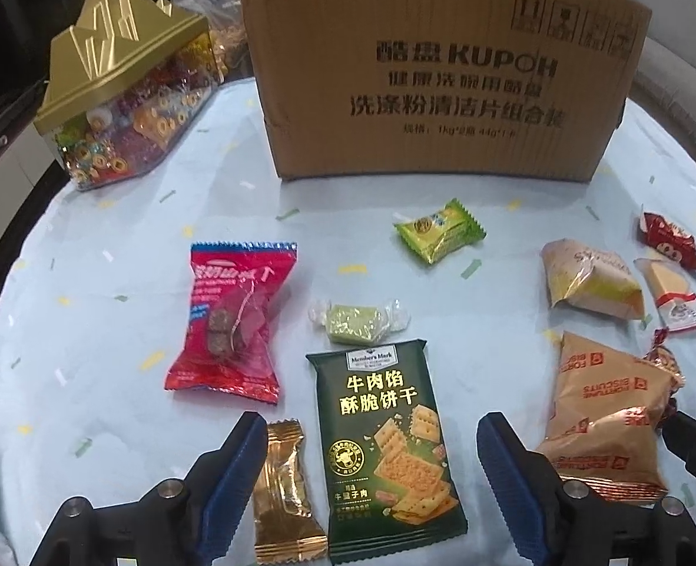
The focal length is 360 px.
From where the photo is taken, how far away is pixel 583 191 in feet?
0.722

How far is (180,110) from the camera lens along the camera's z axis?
0.999ft

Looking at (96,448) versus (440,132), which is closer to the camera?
(96,448)

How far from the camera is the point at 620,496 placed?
0.088 metres

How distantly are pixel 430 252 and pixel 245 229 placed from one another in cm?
11.2

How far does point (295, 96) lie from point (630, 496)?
0.249 meters

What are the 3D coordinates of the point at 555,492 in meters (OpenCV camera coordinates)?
(0.048, 0.048, 0.064)

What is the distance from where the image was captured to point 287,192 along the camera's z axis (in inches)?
9.16

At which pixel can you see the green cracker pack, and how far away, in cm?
(384, 453), 12.4 cm

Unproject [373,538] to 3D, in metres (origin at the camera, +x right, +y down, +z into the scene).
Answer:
(0.008, 0.093, 0.108)

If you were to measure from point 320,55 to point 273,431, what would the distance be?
183 millimetres

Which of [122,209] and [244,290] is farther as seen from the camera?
[122,209]

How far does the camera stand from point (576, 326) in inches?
6.16

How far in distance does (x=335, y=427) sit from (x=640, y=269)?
0.674 feet

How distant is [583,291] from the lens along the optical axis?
0.477 feet

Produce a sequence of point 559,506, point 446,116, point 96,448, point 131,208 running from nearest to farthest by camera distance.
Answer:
point 559,506
point 96,448
point 446,116
point 131,208

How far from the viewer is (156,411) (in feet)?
0.489

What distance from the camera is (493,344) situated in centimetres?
15.6
